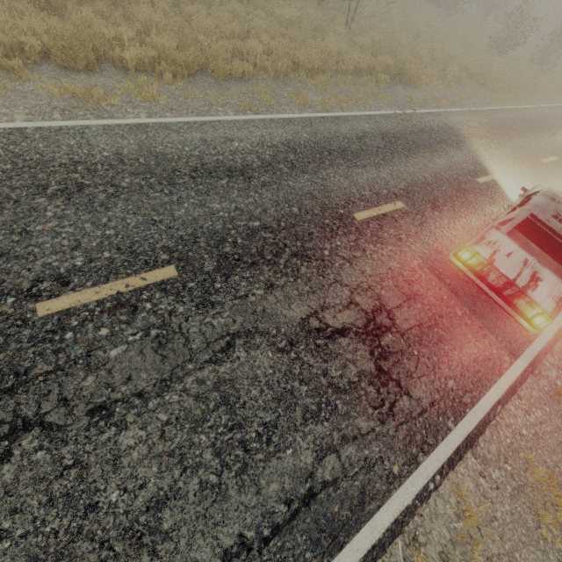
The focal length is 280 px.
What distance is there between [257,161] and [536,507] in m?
6.85

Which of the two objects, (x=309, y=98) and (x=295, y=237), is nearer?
(x=295, y=237)

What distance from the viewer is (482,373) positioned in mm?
4363

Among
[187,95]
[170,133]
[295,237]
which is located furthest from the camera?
[187,95]

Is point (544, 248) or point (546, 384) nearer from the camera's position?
point (546, 384)

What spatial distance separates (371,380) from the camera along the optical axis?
373 cm

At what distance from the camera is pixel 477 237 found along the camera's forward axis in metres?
4.77

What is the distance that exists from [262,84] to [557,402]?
9.89m

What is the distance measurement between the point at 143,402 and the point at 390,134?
8.82m

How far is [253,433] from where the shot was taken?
3.01 metres

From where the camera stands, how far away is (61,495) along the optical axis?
2.36m

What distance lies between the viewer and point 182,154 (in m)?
5.17

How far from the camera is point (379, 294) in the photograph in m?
4.55

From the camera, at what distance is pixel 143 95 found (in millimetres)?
6012

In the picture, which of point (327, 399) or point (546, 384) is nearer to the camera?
point (327, 399)

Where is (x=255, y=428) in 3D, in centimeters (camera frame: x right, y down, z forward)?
(-27, 159, 304)

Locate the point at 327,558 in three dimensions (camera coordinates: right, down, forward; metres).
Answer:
(0.45, 2.64, 2.67)

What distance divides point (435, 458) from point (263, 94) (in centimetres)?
877

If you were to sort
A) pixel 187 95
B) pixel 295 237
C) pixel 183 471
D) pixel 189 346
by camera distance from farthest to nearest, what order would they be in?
pixel 187 95 → pixel 295 237 → pixel 189 346 → pixel 183 471

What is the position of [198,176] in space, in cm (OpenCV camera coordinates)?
(-145, -182, 491)

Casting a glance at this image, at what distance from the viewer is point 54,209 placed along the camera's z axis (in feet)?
12.4

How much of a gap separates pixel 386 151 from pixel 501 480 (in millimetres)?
7085

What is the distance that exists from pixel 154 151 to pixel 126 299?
3058 mm
